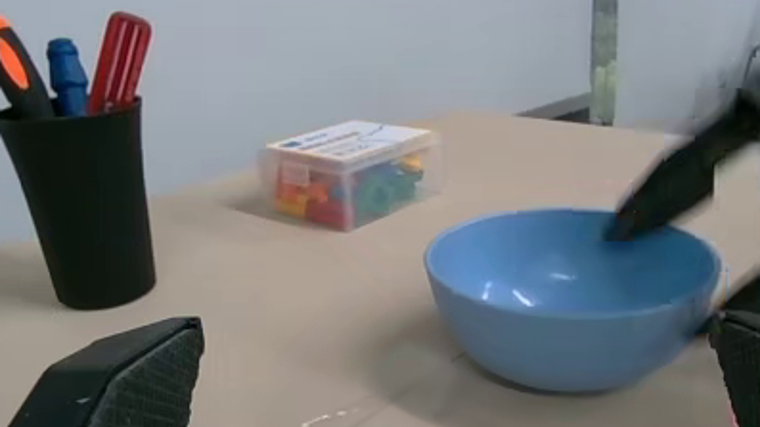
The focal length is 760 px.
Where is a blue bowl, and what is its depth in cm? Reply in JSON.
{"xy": [571, 292], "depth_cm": 40.7}
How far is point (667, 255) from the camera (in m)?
0.363
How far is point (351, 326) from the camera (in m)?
0.426
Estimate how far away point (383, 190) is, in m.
0.619
